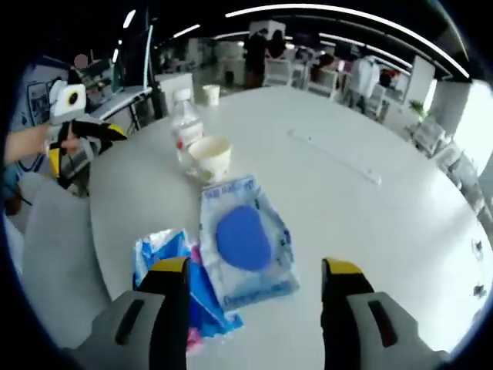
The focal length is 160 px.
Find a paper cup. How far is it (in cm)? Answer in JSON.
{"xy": [209, 152], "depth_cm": 27.4}
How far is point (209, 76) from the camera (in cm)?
379.6
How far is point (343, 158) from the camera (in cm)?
39.6
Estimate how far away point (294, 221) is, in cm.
26.5
